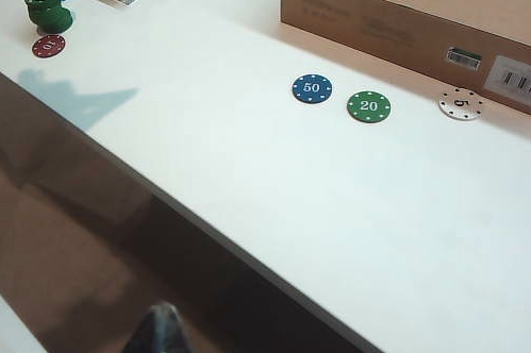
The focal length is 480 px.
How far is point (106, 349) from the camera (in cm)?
103.2
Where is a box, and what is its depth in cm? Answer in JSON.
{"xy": [469, 35], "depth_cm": 41.6}
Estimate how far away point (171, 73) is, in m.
0.518
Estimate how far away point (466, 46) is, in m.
0.424
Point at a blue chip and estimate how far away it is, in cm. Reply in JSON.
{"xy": [313, 88], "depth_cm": 47.5}
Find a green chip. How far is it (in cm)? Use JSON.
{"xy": [367, 105], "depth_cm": 45.3}
